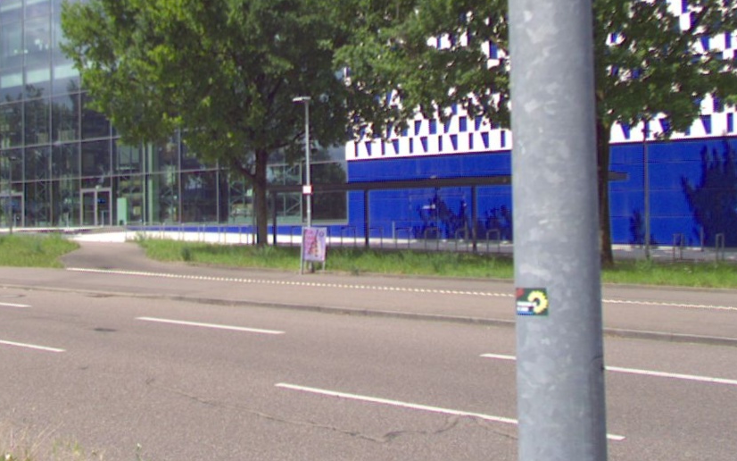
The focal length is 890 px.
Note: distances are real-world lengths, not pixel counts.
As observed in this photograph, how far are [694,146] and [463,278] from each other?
18077 mm

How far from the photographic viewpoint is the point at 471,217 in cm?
4057

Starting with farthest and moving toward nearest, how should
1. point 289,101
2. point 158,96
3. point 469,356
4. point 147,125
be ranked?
point 147,125
point 289,101
point 158,96
point 469,356

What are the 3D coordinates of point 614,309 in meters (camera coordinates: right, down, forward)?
(4.10, 1.30, 16.27)

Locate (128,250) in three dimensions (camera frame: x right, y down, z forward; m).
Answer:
(-10.09, 0.84, 36.42)

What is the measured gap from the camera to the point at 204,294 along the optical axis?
19188mm

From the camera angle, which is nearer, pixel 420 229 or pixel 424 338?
pixel 424 338

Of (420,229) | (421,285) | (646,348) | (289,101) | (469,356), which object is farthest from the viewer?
(420,229)

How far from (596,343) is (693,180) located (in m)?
25.5

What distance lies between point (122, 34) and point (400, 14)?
9.66 m

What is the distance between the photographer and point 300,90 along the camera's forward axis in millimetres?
29220

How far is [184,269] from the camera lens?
2677cm

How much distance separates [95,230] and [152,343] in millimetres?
42857

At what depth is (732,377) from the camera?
9.96m

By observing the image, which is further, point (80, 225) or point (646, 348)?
point (80, 225)

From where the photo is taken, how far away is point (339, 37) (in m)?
31.4

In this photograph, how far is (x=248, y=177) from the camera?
31548 millimetres

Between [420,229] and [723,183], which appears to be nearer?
[723,183]

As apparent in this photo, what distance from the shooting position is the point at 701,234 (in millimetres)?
36348

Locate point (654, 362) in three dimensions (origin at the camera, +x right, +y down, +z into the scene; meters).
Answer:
(3.17, 1.44, 10.91)

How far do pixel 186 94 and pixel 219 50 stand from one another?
2.20m

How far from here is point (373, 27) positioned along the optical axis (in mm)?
26873

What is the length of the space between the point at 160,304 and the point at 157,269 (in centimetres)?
892
